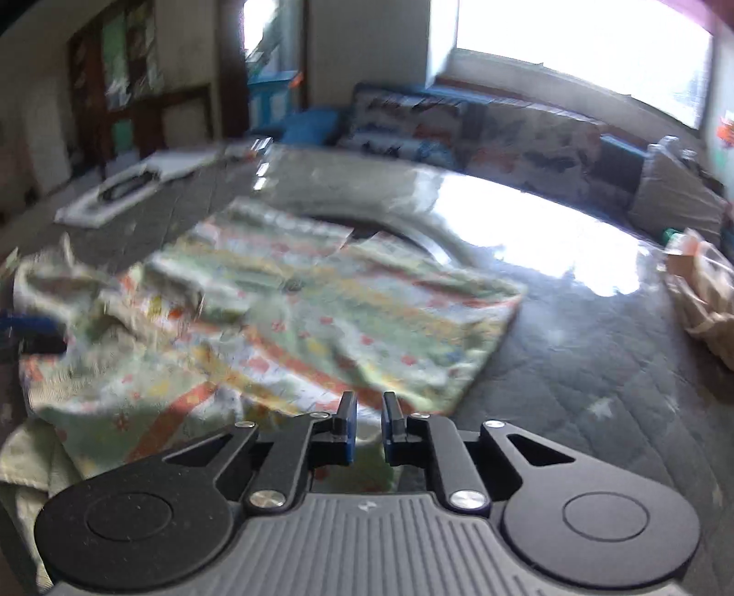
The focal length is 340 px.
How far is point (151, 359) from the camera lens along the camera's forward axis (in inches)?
7.19

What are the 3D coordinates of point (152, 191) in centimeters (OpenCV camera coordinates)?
(-35.4, -20.9, 45.2)

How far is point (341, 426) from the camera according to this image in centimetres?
9.9

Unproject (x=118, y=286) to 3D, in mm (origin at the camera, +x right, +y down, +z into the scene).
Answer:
(-227, -29, 250)

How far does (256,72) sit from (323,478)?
413.3 centimetres

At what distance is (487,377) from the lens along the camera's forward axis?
214 millimetres

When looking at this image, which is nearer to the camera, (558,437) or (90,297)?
(558,437)

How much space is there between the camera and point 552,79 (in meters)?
1.64

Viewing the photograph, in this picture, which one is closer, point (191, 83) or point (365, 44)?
point (365, 44)

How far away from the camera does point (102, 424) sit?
0.15 metres

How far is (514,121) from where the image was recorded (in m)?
1.36

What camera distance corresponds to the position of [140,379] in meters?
0.17

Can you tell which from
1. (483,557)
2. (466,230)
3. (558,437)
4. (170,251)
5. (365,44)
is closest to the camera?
(483,557)

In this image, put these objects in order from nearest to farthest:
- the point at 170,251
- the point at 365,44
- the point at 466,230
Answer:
the point at 170,251 < the point at 466,230 < the point at 365,44

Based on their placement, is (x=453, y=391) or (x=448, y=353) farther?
(x=448, y=353)

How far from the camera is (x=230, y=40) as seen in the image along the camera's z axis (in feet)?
5.88

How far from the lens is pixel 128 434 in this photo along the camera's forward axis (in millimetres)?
149

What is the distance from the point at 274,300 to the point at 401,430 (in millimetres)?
188

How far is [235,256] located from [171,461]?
0.27 meters

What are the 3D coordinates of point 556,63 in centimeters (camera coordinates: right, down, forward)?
(135.7, -183.5, 165.5)

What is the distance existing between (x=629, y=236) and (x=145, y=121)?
10.893 feet

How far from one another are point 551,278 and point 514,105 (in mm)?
1536

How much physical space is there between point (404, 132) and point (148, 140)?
239.2cm
